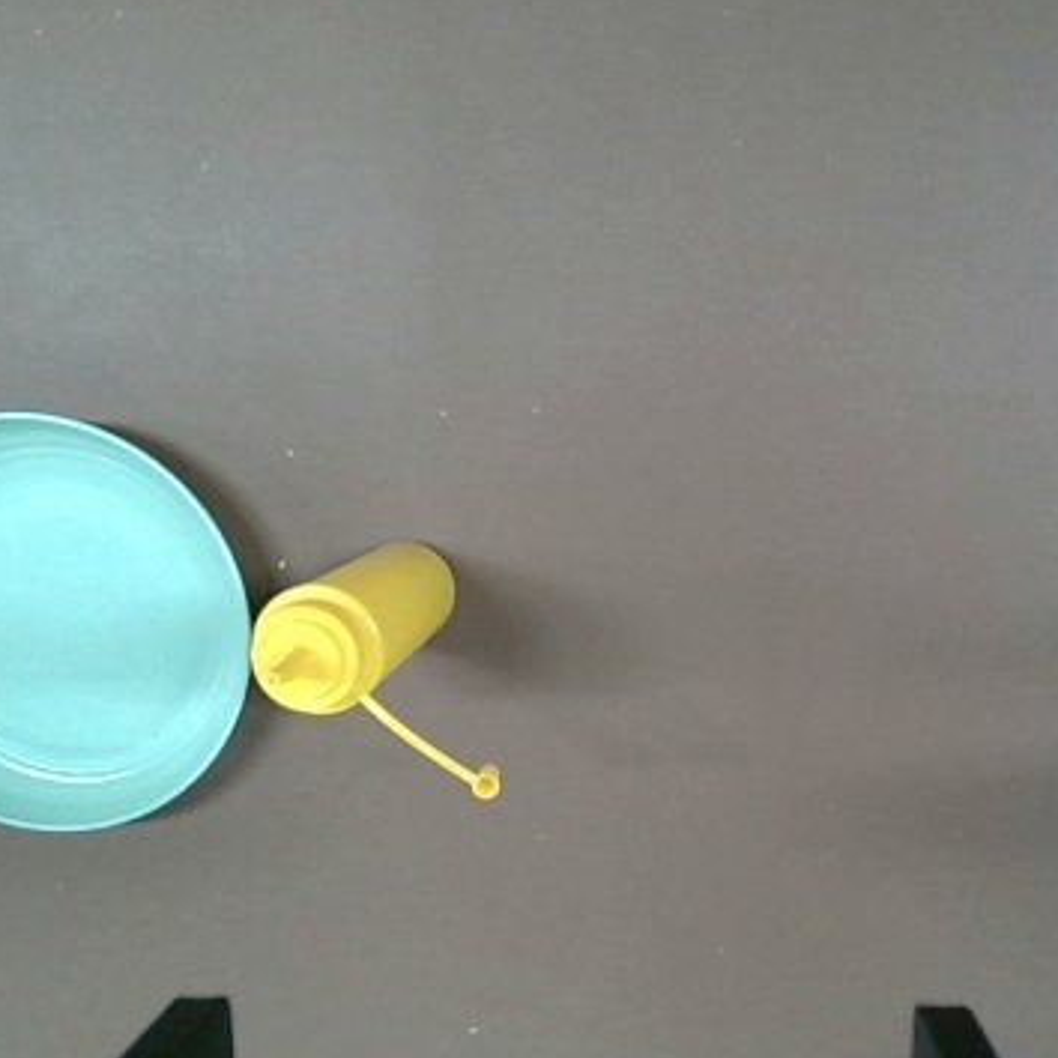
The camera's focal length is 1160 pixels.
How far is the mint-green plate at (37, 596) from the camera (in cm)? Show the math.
Actual span ≈ 19.6 cm
Opposite edges: (38, 416), (38, 826)
Span in pixels = 826 - 416 = 410 px
Depth = focal length * actual span / span in pixels = 1160 * 19.6 / 410 = 55.5 cm
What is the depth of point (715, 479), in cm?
53.6
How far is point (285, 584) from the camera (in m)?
0.55
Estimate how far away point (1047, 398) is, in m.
0.53
